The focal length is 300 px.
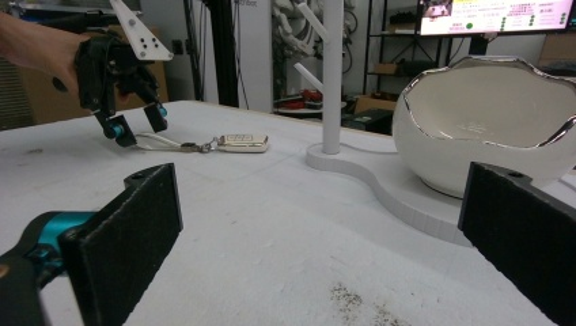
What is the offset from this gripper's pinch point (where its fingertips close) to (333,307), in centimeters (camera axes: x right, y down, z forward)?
(1.6, 7.1, 4.6)

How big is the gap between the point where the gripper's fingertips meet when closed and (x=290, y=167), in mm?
224

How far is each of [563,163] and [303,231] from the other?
0.176 m

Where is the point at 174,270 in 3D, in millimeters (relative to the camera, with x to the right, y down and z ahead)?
(-72, 69, 186)

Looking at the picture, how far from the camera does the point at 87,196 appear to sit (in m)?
0.282

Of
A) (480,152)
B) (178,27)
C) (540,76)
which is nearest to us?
(480,152)

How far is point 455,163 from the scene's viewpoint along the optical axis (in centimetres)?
20.9

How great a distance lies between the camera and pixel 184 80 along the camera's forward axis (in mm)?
2294

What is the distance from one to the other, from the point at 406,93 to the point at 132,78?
1.108 ft

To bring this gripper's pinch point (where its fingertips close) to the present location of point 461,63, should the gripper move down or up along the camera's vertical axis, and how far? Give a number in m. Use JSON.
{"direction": "up", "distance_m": 0.094}

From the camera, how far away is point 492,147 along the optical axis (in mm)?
193

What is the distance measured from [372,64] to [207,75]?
77.19 inches

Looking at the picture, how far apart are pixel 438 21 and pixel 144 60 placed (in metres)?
1.510

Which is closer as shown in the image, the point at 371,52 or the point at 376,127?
the point at 376,127

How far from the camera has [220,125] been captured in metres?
0.510

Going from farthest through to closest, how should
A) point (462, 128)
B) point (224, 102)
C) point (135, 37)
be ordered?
1. point (224, 102)
2. point (135, 37)
3. point (462, 128)

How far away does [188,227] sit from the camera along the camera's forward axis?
23.1 cm

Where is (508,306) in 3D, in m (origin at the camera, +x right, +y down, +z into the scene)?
(0.118, 0.076, 0.156)

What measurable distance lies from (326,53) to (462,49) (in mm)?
2880

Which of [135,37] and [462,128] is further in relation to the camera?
[135,37]

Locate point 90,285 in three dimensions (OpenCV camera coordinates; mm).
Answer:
(-36, 22, 53)

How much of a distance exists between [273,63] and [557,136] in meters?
2.870

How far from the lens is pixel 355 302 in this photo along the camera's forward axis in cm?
16.1

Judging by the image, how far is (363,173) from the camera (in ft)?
0.977

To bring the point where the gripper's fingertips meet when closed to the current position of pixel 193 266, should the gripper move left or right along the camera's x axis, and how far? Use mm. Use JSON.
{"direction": "left", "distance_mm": 69}

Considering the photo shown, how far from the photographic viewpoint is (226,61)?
4.470ft

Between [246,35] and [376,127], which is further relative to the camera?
[246,35]
